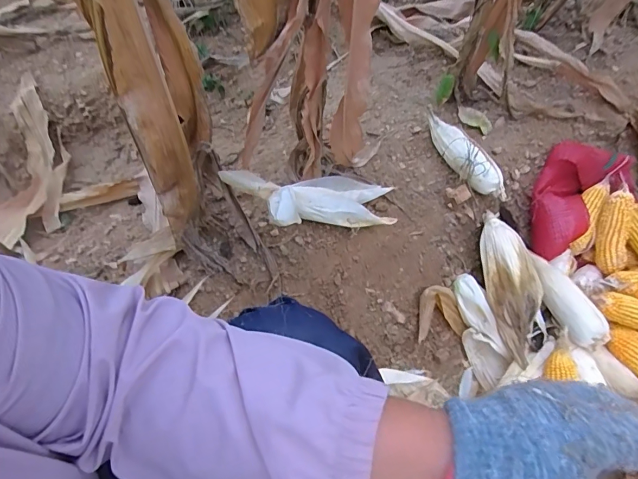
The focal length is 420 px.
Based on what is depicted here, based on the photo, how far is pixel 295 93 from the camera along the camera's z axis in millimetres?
775

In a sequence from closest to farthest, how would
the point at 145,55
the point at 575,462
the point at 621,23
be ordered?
the point at 575,462 < the point at 145,55 < the point at 621,23

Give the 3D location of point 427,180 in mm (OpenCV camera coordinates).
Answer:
(225, -124, 875)

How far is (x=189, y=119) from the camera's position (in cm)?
61.0

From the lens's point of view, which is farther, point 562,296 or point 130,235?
point 130,235

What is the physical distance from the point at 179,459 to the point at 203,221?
0.56 metres

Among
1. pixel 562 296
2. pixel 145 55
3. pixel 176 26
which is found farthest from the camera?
pixel 562 296

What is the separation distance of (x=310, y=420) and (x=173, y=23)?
476 mm

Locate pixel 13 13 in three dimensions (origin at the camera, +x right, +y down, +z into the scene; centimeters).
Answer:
(-109.7, -81.0, 151.1)

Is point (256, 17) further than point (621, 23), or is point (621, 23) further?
point (621, 23)

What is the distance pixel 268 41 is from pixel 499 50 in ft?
1.74

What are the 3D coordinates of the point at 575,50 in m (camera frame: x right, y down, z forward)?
(0.665, -0.490, 1.090)

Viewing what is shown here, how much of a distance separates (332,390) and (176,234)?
1.334 ft

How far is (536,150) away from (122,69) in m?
0.83

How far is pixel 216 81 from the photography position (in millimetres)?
1134

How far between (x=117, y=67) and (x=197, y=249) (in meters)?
0.38

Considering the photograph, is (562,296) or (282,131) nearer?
(562,296)

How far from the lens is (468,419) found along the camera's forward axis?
221 mm

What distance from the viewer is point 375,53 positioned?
4.102 ft

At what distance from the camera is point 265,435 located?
0.23 meters

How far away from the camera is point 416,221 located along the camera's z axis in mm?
834

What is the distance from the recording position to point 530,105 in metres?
0.96

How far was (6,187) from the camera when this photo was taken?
1.02m
